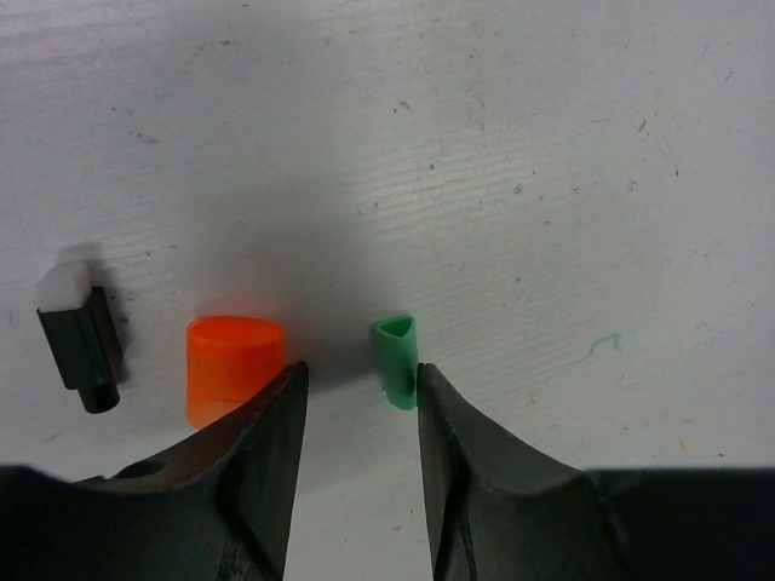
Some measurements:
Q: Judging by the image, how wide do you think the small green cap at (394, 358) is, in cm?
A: Approximately 1.4 cm.
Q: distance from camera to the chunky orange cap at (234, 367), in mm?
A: 130 mm.
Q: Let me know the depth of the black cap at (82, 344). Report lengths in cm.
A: The depth is 11.6 cm.
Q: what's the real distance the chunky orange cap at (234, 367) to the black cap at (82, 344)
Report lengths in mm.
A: roughly 37 mm
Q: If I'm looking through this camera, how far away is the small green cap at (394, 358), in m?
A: I'd estimate 0.153 m.
